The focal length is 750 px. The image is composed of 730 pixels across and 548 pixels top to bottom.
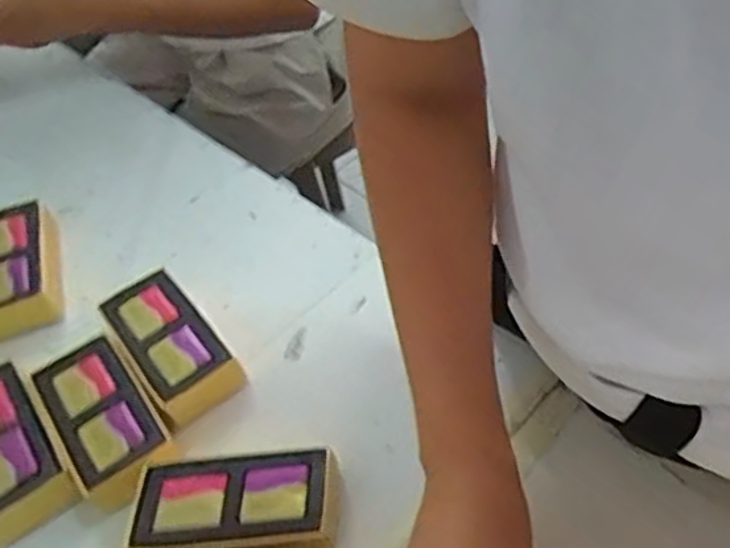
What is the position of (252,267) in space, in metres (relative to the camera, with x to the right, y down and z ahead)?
(-0.086, -0.006, 0.639)

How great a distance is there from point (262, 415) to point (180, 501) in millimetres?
78

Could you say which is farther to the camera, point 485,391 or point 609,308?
point 485,391

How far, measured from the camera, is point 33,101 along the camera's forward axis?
858mm

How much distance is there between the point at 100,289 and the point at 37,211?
9.5 cm

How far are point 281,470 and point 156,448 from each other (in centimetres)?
8.6

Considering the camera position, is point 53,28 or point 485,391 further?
point 53,28

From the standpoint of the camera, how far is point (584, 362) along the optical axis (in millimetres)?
373

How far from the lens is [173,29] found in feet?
2.800

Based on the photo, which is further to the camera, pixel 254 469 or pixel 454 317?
pixel 254 469

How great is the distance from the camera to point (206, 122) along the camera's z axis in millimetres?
1131

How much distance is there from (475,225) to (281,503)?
0.207 meters

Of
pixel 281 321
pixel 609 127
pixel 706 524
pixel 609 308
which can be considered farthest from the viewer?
pixel 281 321

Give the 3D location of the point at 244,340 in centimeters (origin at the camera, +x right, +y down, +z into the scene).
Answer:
(-8.4, 4.9, 58.7)

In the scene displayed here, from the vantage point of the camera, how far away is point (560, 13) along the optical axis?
22.6cm

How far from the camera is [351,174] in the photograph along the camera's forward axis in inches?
70.81

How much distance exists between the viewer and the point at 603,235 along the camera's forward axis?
28.1 centimetres

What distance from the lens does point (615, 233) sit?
0.273 m

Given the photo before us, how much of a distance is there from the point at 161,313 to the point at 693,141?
445mm

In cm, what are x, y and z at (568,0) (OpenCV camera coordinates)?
(6.2, -8.4, 22.2)

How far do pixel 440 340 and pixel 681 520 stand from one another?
0.215 m

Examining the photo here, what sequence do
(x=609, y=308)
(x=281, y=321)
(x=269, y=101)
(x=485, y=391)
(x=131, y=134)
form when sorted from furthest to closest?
1. (x=269, y=101)
2. (x=131, y=134)
3. (x=281, y=321)
4. (x=485, y=391)
5. (x=609, y=308)

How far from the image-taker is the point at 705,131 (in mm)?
219
